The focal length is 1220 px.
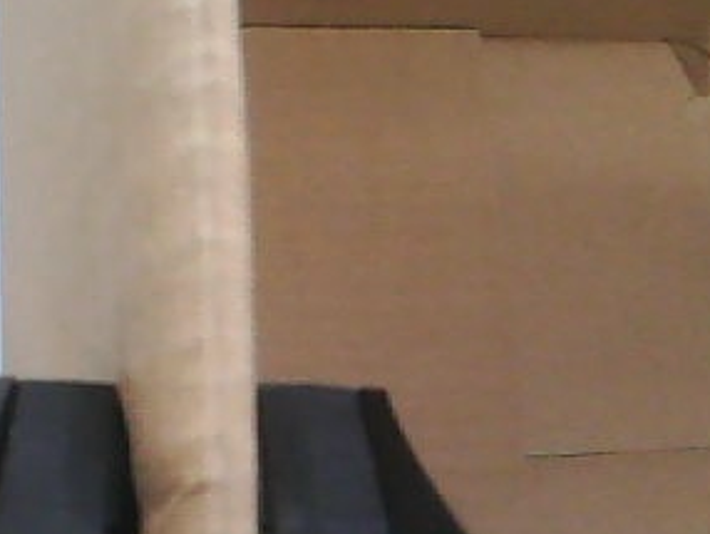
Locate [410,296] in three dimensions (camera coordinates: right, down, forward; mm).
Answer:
(16, 8, 362)

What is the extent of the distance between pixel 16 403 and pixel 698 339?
31.7 cm

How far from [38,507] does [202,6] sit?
0.143ft

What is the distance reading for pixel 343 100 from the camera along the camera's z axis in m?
0.357

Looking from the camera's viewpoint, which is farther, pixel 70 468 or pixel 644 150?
pixel 644 150

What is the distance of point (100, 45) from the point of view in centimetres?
11.6

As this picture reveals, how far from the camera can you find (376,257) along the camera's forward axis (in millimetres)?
361

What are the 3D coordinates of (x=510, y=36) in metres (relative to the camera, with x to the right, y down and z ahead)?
(0.046, -0.070, 0.379)

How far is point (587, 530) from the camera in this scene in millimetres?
371

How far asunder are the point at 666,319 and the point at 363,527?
310mm

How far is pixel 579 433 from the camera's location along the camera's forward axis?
37.3 centimetres

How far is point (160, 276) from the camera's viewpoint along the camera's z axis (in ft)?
0.326

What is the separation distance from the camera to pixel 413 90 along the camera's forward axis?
1.190ft

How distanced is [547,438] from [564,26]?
0.400 ft

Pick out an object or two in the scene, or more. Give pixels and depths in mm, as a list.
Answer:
- box wall (179, 33): 103 mm

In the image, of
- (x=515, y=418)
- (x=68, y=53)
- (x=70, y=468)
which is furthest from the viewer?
(x=515, y=418)

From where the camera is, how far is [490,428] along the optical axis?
0.366 metres

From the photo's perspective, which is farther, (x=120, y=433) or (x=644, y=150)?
(x=644, y=150)
